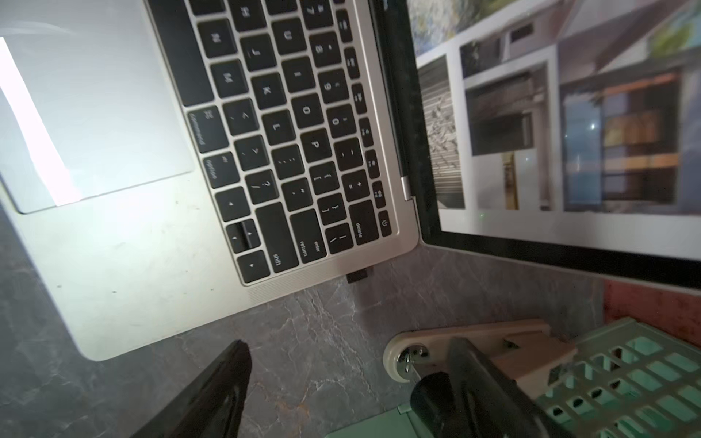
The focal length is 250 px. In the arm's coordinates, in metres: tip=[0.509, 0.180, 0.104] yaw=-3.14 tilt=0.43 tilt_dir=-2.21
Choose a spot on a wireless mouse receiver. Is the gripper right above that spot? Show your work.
Wireless mouse receiver: pixel (359, 274)
Going straight down, the gripper lands at: (319, 282)
Error right in the image ≈ 0.028 m
Error up in the image ≈ 0.001 m
Image right, in the arm's axes = (cos(yaw), sin(yaw)) = (cos(-3.14), sin(-3.14)) = (-1.000, -0.002)
Image up, in the arm's axes = (-sin(yaw), cos(yaw)) = (0.002, -1.000)
Move = error right * image right + error up * image up = 0.028 * (-1.000, -0.002) + 0.001 * (0.002, -1.000) = (-0.028, -0.001) m
Goal = tip + move = (0.509, 0.180) + (-0.028, -0.001) = (0.481, 0.179) m
Length of the move = sqrt((-0.028)^2 + (-0.001)^2) = 0.028 m
Lined up (within 0.02 m)? 0.028 >= 0.02, so no
